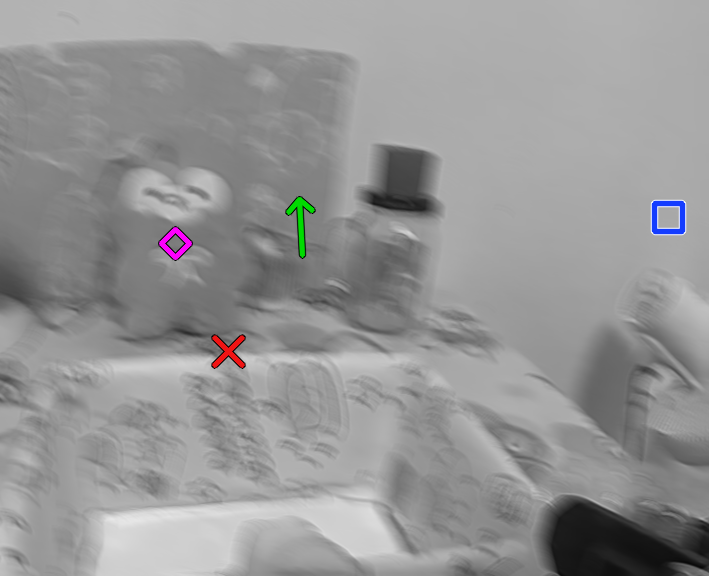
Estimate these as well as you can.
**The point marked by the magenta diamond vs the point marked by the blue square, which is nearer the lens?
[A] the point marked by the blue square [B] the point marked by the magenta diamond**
[B] the point marked by the magenta diamond

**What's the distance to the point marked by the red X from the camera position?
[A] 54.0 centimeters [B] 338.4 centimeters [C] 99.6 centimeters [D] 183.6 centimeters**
[A] 54.0 centimeters

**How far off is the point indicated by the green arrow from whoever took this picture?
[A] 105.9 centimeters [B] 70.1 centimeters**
[B] 70.1 centimeters

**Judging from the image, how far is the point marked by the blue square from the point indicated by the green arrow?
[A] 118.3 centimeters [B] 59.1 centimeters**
[B] 59.1 centimeters

